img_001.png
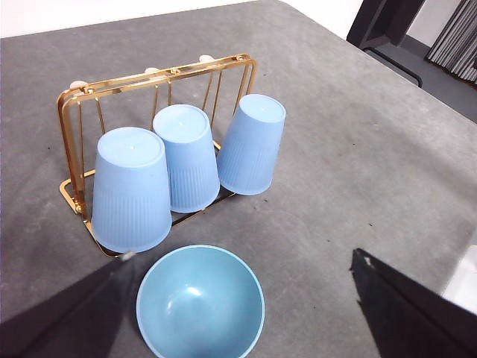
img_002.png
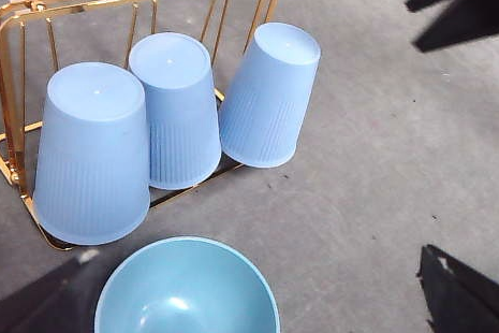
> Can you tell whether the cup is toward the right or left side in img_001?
left
